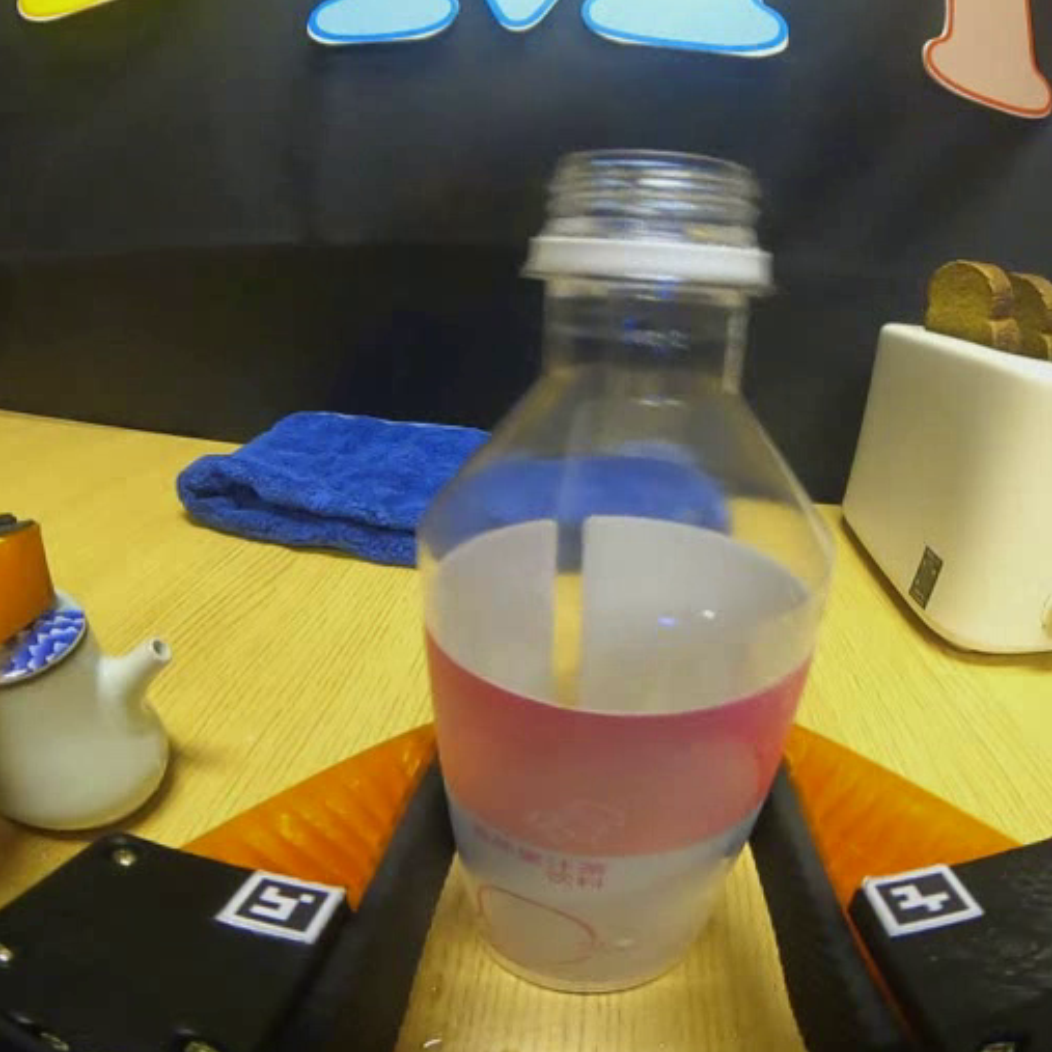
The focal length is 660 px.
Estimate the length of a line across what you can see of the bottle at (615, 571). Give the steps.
Actual size: about 4.8 cm
Edges: (420, 571), (828, 571)
Size in pixels = 828 - 420 = 408 px
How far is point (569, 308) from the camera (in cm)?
6.9
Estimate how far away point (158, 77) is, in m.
0.374
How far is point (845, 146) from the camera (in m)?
0.417
